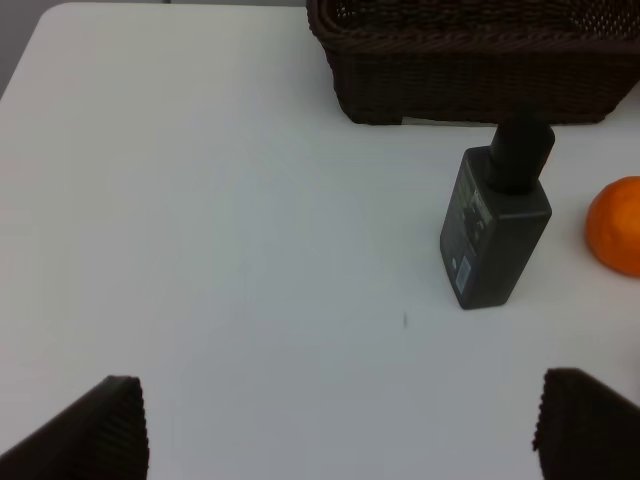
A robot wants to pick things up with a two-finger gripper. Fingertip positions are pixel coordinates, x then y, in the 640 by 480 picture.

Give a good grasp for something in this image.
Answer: [[446, 163], [582, 176]]

